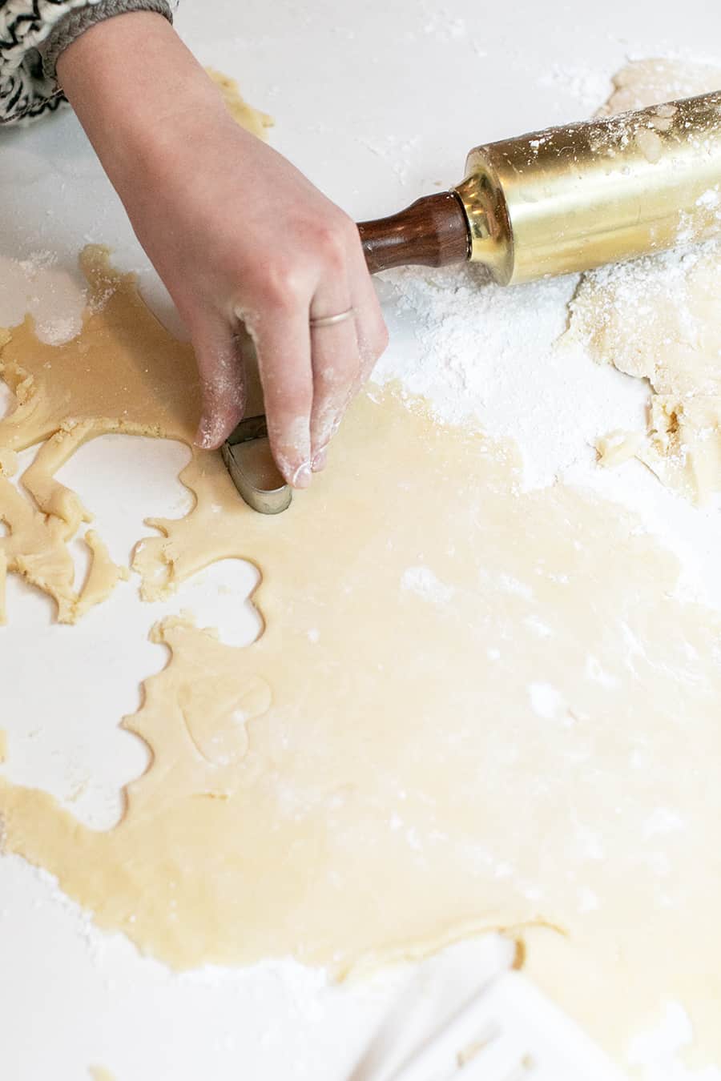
What distance is the metal cookie cutter from the camera at?
Answer: 0.539 m
Say the depth of the surface at (155,900).
Answer: 0.469 m
What's nearer the camera in this picture, the surface at (699,859) or the surface at (529,202)?
Answer: The surface at (699,859)
